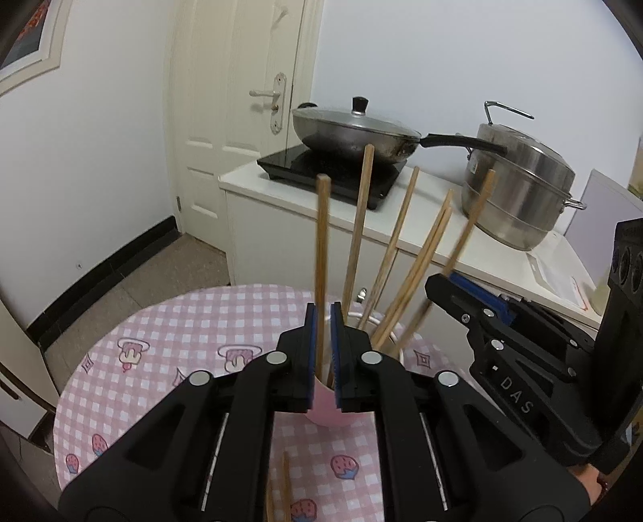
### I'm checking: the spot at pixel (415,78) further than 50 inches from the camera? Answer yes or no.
No

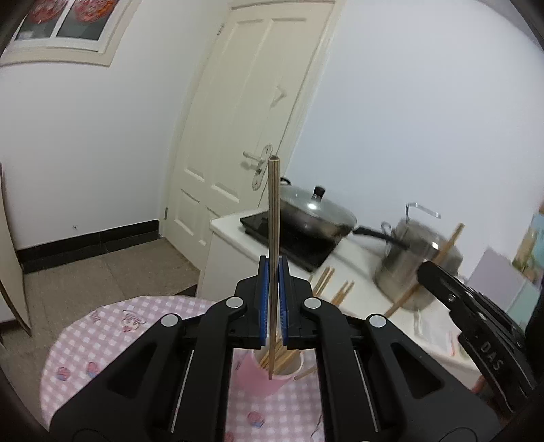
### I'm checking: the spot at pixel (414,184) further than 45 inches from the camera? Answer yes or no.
No

